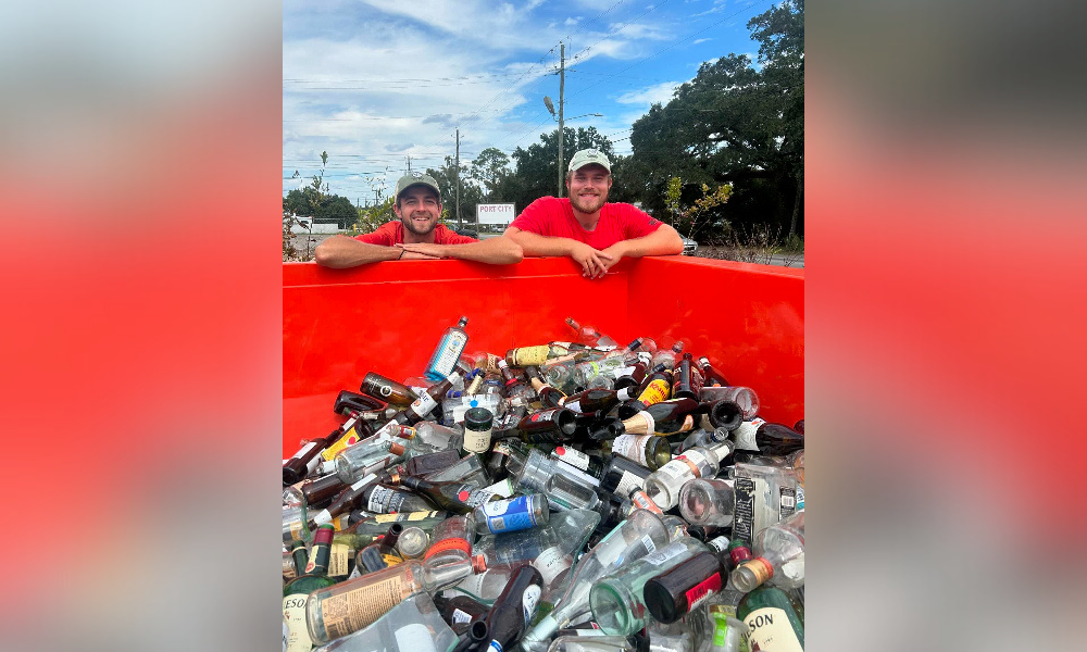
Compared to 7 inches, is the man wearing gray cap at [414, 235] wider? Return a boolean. true
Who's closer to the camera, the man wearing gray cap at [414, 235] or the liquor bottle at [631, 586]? the liquor bottle
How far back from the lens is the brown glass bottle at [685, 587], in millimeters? 1307 millimeters
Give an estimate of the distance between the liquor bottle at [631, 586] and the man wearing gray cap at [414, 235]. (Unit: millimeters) 2287 millimeters
